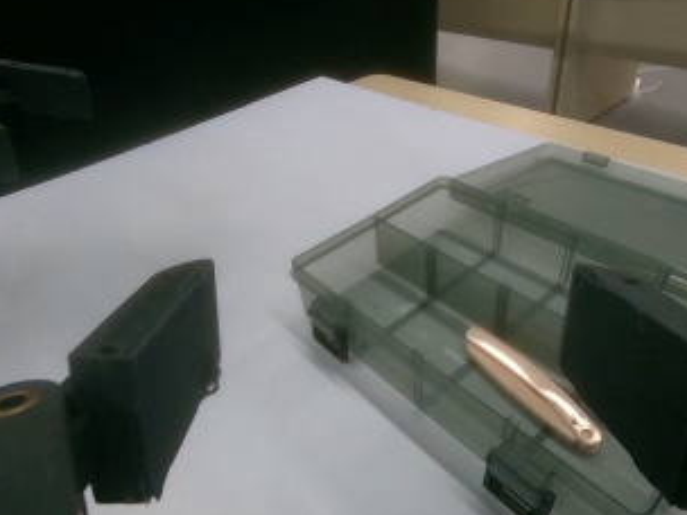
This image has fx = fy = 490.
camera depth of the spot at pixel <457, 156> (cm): 44
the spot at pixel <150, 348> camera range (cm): 7
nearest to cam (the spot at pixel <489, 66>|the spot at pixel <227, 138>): spot at pixel <227, 138>
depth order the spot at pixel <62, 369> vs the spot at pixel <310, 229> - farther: spot at pixel <310, 229>
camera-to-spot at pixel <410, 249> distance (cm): 29
